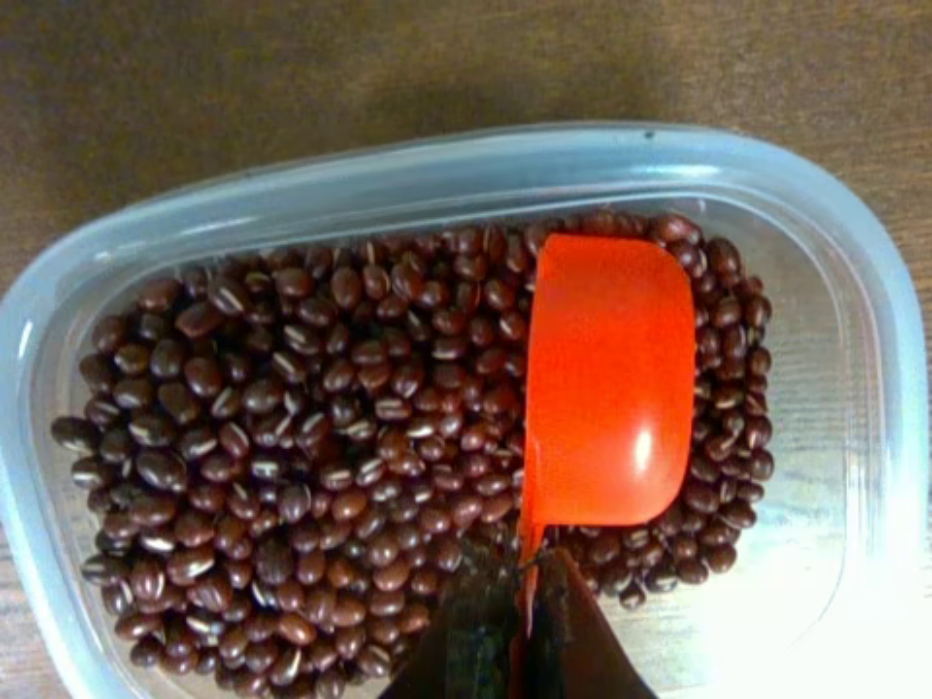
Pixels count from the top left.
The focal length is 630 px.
To center the orange scoop on the tool axis, the gripper moves 1.4 centimeters to the right and 2.5 centimeters up.
The axial distance from the jaws to the orange scoop is 2.7 centimeters.
